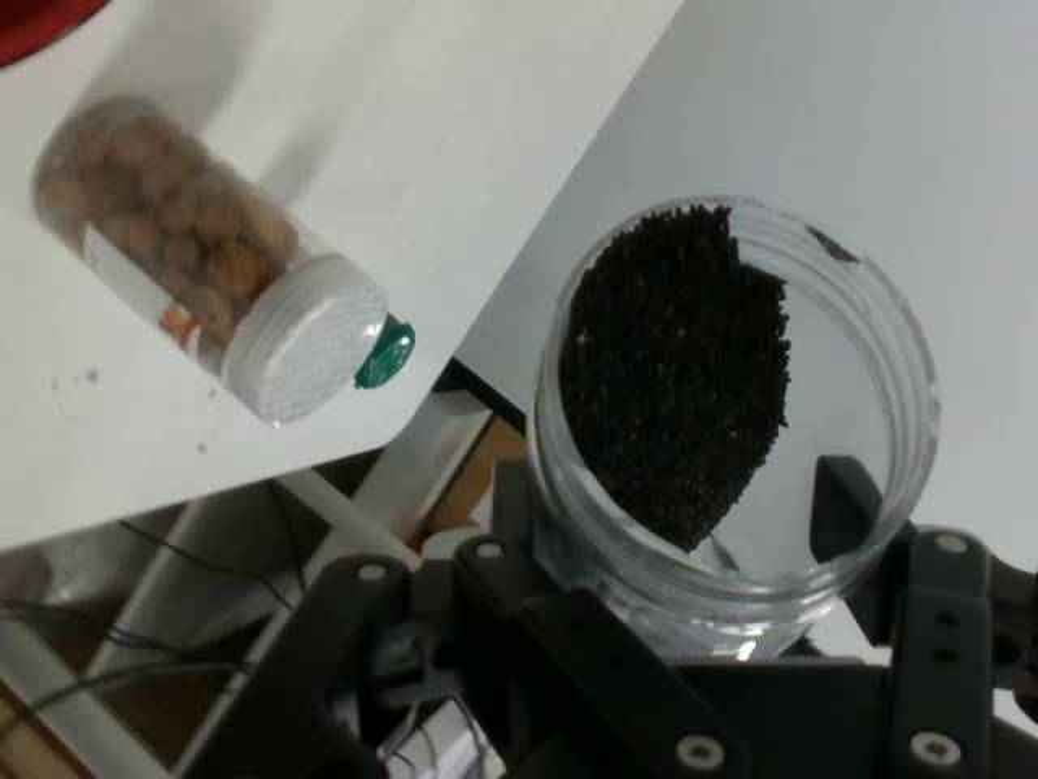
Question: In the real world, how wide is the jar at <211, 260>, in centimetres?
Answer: 6.0 centimetres

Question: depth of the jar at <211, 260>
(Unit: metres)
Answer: The jar at <211, 260> sits about 0.340 metres away.

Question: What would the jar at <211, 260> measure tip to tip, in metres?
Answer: I make the jar at <211, 260> about 0.135 metres.

